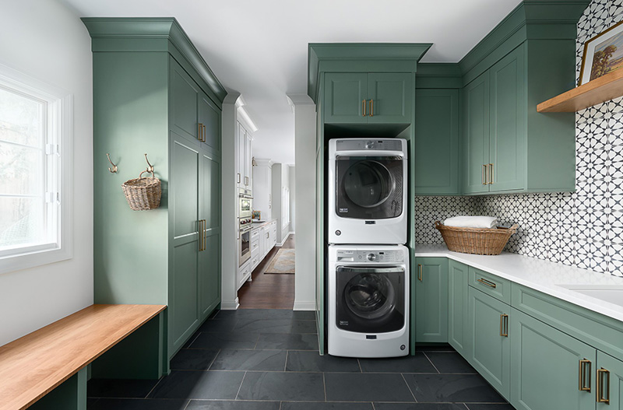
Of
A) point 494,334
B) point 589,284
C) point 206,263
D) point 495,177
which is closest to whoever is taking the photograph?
point 589,284

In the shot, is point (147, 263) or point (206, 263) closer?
point (147, 263)

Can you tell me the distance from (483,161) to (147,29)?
267 centimetres

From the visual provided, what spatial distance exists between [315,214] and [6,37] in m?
2.68

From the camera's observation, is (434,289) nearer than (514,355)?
No

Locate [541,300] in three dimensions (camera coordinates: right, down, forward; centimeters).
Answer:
(117, 49, 150)

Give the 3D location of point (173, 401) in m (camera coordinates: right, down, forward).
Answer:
(-0.86, 1.23, 1.83)

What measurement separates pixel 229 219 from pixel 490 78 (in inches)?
112

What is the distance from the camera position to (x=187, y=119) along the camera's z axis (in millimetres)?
2396

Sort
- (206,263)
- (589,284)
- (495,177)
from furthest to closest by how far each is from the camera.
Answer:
(206,263)
(495,177)
(589,284)

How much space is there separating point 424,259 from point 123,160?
241 cm

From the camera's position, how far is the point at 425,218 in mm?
2898

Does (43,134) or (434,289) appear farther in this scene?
(434,289)

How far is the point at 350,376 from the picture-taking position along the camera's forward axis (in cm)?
212

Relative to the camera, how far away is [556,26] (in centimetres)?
190

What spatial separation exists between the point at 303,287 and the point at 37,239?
241cm

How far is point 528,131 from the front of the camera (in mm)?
1919

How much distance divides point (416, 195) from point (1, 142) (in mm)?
2878

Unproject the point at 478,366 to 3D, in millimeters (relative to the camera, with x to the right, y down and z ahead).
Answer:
(1154, 1114, 2027)

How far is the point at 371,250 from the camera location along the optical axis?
2.30 metres

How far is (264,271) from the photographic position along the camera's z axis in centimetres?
530

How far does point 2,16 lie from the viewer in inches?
57.6

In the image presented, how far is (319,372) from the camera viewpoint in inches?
85.0
